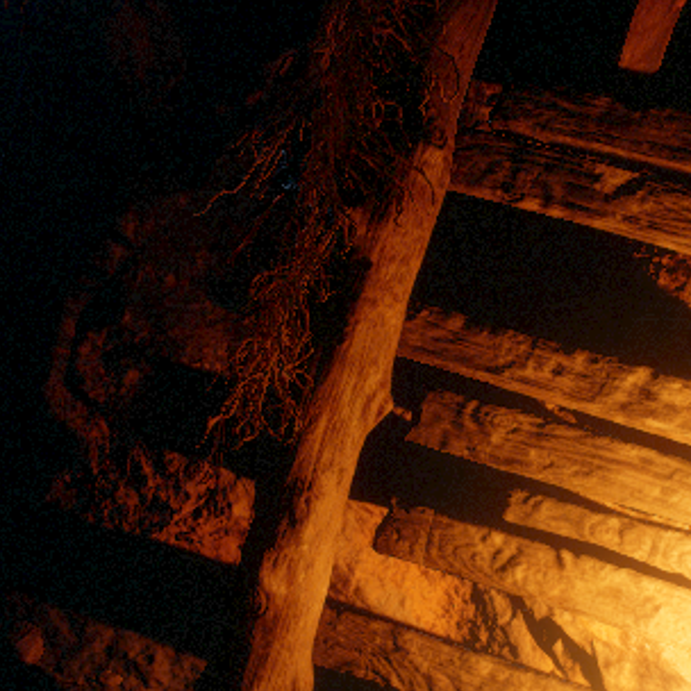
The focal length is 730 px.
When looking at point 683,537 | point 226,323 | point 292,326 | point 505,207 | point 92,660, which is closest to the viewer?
point 292,326

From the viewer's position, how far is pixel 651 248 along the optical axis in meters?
2.88

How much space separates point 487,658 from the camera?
2.92 meters

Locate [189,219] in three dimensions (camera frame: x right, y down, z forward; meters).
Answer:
(-0.70, -0.58, 3.51)

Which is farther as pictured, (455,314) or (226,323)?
(226,323)

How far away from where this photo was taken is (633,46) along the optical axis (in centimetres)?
268

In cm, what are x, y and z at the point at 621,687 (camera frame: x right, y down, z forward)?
(130, 160, 324)

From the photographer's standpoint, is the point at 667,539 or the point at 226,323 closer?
the point at 667,539

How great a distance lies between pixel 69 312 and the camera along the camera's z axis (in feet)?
12.0

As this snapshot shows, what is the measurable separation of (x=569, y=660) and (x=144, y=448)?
2.27 meters

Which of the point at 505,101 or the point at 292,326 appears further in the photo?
the point at 505,101

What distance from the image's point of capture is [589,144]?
2770 mm

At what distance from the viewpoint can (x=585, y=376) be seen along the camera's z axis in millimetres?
2781

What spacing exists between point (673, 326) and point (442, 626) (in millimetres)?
1885

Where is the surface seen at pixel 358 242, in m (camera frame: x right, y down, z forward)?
(0.06, -0.36, 2.62)

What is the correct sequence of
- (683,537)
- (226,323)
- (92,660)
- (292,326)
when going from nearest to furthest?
1. (292,326)
2. (683,537)
3. (226,323)
4. (92,660)

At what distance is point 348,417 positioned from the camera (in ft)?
8.88

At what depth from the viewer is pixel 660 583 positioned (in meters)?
2.75

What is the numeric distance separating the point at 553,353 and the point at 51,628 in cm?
281

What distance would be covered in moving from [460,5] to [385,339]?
3.99 feet

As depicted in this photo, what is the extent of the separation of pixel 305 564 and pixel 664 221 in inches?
74.5

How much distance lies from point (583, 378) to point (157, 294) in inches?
78.6

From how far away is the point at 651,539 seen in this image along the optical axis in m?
2.76
